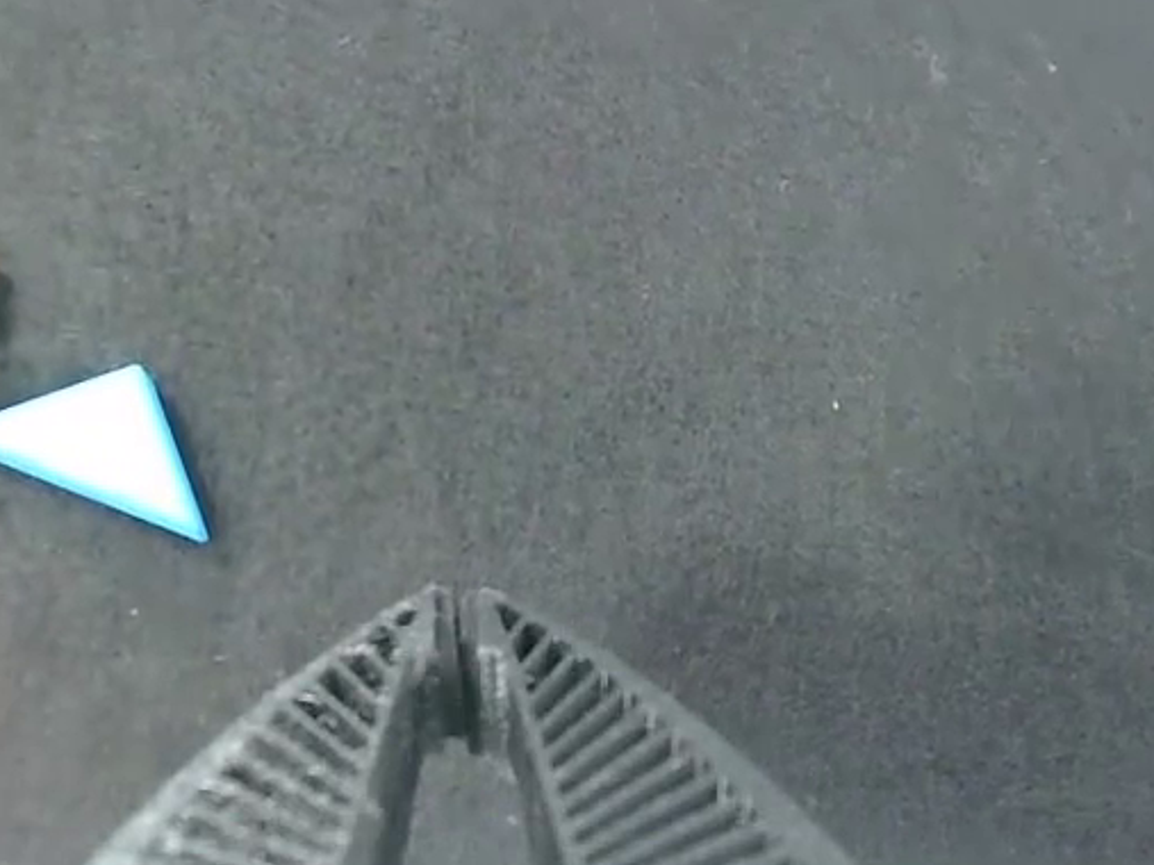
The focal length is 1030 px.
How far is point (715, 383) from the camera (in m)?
0.200
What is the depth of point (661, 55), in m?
0.224
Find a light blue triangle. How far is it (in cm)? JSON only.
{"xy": [94, 445], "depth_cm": 18.0}
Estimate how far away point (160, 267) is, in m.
0.200
